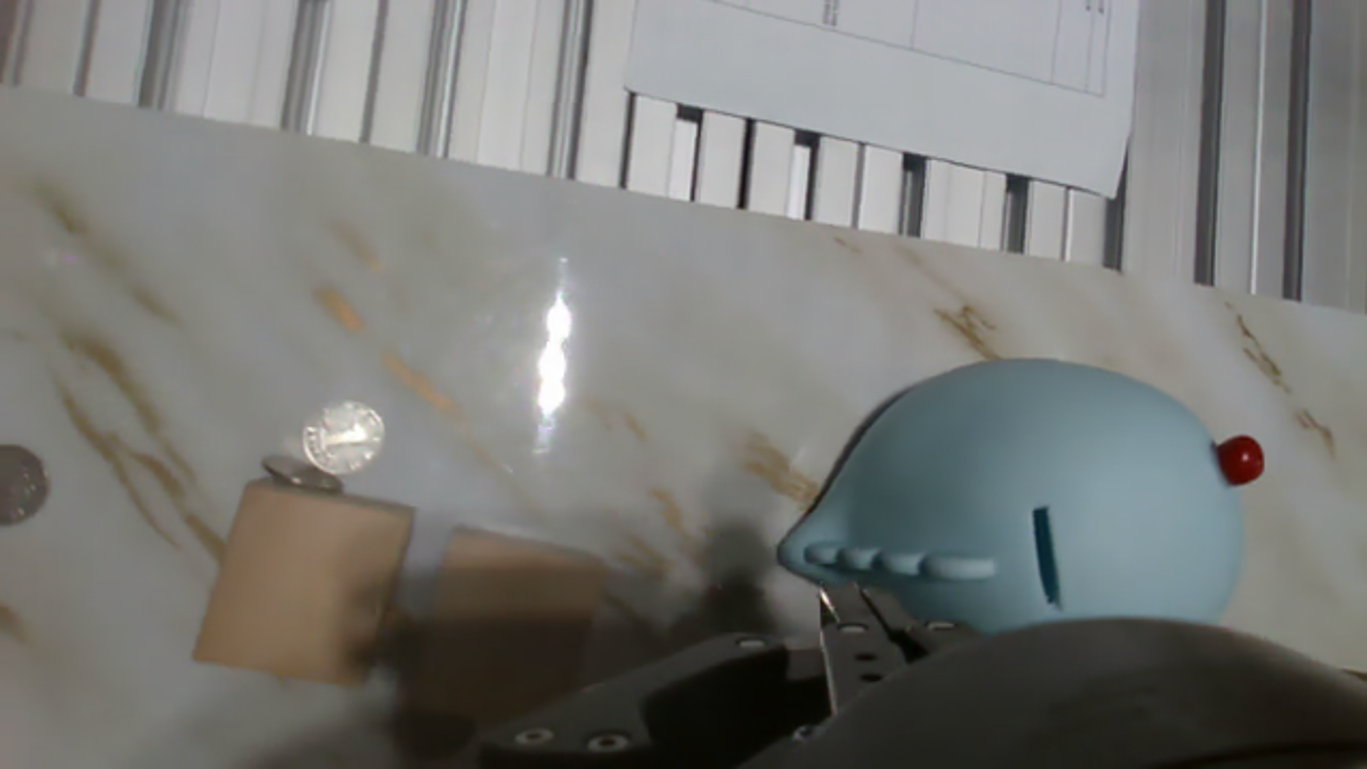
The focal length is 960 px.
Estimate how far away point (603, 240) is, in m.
0.351
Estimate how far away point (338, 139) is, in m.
0.333
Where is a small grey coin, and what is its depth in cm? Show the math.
Position in the image: (22, 466)
Edges: (24, 449), (24, 520)
Size in the image = 520 - 449 = 71 px
True size ≈ 2.2 cm
Distance from the camera = focal length · true size / size in the image = 960 · 2.2 / 71 = 29.7 cm
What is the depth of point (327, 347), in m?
0.326
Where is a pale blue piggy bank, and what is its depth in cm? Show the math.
Position in the image: (1028, 503)
Edges: (844, 459), (1241, 541)
Size in the image = √((1241 - 844)² + (541 - 459)²) = 405 px
True size ≈ 12.6 cm
Distance from the camera = focal length · true size / size in the image = 960 · 12.6 / 405 = 29.9 cm
